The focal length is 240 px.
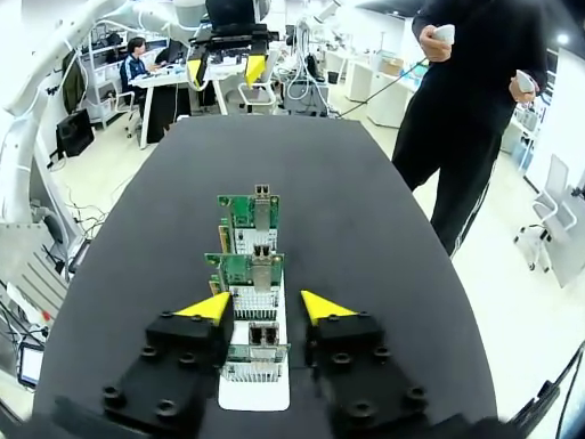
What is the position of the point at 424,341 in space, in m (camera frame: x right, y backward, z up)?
(0.190, -0.272, -0.174)

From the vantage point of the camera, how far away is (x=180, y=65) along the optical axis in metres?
1.857

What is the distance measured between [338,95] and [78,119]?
13.689 feet

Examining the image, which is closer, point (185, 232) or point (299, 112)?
point (185, 232)

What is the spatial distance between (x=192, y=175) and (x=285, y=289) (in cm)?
35.2

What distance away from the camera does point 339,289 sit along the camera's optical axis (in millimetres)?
337

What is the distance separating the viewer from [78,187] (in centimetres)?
160.9

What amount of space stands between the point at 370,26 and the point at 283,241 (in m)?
6.640

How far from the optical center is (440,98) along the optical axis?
65.0cm

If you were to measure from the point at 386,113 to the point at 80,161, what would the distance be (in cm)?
394.7

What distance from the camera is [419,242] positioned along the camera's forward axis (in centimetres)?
41.0

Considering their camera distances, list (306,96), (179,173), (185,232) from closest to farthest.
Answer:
(185,232) < (179,173) < (306,96)

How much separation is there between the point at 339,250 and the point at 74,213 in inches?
82.45

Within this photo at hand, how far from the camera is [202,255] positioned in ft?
1.184

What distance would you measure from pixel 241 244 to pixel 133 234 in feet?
0.814

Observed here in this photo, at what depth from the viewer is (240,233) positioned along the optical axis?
26.9 centimetres

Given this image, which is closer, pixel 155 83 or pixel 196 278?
pixel 196 278

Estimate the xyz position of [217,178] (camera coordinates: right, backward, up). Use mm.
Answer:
(-167, -513, 91)

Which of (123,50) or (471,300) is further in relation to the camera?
(123,50)

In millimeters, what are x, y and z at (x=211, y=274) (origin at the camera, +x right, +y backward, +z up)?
(-119, -339, -83)

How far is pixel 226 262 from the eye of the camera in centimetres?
19.3

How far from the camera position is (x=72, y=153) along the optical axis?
1.983 m

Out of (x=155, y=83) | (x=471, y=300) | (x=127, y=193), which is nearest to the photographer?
(x=127, y=193)
